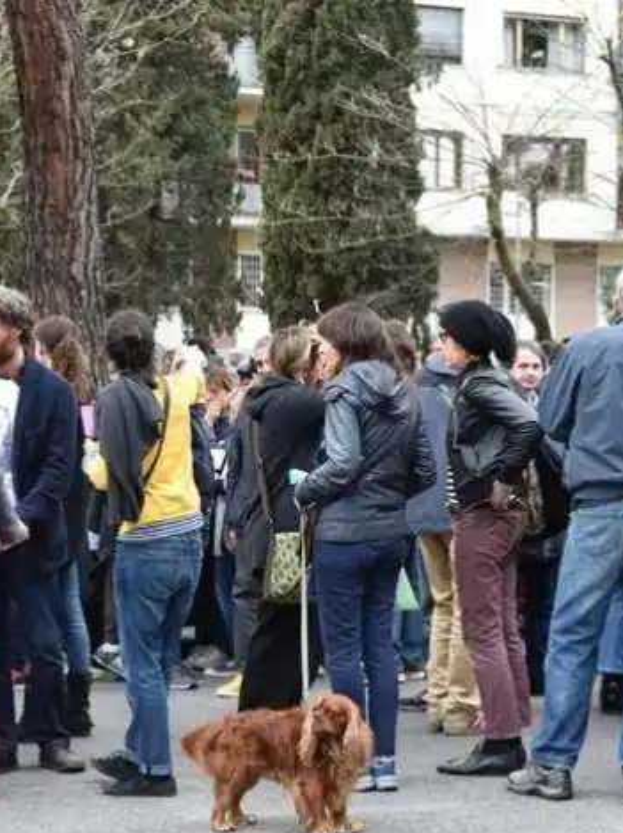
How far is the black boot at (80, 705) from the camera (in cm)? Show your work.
Endpoints: (79, 673), (79, 737)
Physical size ≈ 33.4 cm
Size in the image = 737 - 673 = 64 px
Focal length ≈ 2140 px
Distance = focal length · physical size / size in the image = 2140 · 33.4 / 64 = 1116.8 cm
